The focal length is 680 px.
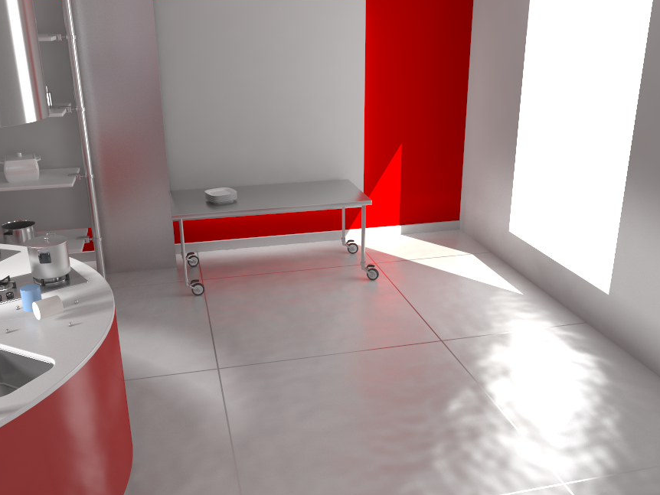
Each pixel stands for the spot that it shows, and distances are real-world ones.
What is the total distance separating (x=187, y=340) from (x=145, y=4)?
2567mm

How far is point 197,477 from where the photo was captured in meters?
3.28

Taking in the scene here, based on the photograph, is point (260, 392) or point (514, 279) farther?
point (514, 279)

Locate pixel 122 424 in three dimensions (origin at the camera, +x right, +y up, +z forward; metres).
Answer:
(-0.93, -0.79, 3.05)

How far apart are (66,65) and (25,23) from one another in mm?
2351

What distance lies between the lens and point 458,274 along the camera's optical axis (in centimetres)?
571

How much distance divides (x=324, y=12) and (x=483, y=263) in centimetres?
251

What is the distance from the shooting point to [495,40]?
5780mm

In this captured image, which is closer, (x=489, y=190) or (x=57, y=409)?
(x=57, y=409)

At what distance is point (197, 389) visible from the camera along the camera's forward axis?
4034 mm

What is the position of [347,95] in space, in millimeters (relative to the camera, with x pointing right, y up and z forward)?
(148, 1303, 5819)

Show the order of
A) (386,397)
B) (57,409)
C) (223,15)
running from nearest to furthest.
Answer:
1. (57,409)
2. (386,397)
3. (223,15)

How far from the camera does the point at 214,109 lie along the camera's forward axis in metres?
5.59

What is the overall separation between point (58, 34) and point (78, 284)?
2.63 meters

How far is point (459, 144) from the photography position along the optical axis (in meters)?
6.55

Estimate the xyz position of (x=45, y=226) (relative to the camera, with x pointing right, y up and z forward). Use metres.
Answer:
(-2.33, 0.17, 5.58)

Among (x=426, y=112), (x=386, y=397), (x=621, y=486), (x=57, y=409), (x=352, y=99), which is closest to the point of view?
(x=57, y=409)

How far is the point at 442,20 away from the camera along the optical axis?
6106 millimetres

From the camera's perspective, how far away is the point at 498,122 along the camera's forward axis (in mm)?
5860

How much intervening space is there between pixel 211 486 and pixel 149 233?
2.97m

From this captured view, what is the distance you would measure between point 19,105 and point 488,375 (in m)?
2.98

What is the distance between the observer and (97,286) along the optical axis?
10.7ft

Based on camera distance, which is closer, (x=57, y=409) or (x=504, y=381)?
(x=57, y=409)
